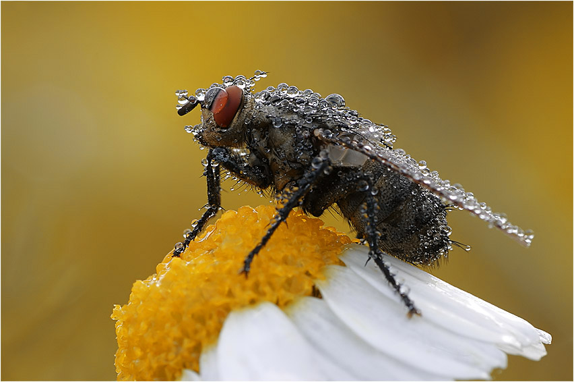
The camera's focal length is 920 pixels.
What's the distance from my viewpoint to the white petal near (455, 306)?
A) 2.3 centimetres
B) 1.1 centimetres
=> A
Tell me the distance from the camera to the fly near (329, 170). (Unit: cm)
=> 2.4 centimetres
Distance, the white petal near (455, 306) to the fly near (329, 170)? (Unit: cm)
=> 0.5 centimetres
